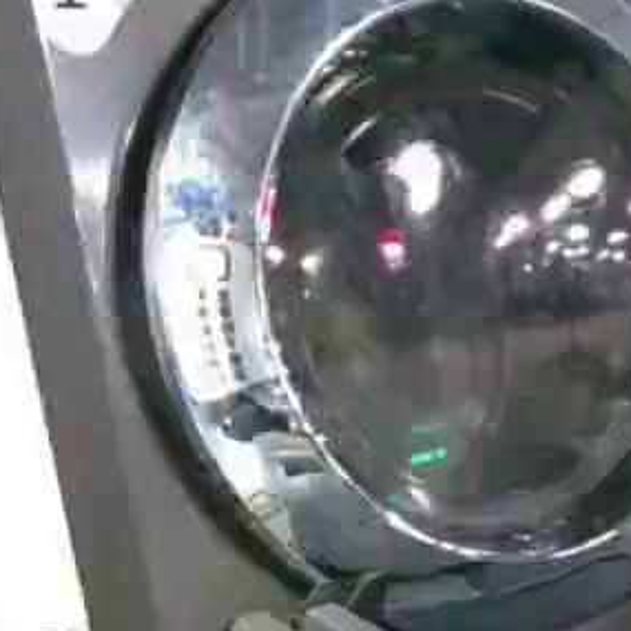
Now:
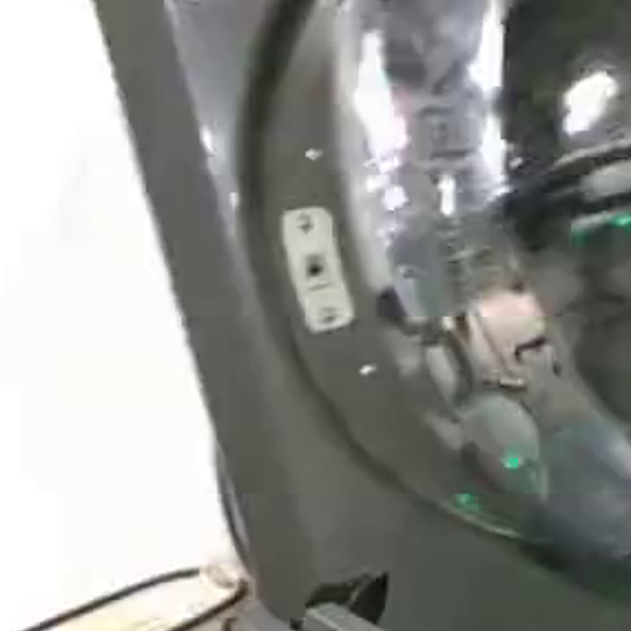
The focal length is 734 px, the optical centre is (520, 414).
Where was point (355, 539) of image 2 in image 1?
[207, 608]
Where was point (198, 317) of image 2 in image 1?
[54, 370]
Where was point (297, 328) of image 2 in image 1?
[162, 387]
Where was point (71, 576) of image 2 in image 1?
out of view
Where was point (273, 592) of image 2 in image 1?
out of view
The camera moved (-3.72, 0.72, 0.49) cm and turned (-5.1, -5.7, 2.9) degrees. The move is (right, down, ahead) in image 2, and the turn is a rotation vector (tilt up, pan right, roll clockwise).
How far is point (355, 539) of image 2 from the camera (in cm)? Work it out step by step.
Same point in image 1: (207, 608)
Lens distortion: small
With the camera's turn undone = (207, 608) rotated by (5.1, 5.7, -2.9) degrees = (303, 547)
Parallax in x = 303 − 355 = -52 px
Pixels from centre = 303 − 520 = -217 px
Depth = (focal length × move right − pixels from centre × move ahead) / parallax = (734 × (-3.72) − (-217) × 0.49) / (-52) = (-2730.48 − (-106.33)) / (-52) = -2624.15 / (-52) = 50.5 cm
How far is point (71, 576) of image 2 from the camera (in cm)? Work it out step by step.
Same point in image 1: out of view, so can't triangulate
Estimated depth ≈ 86.3 cm
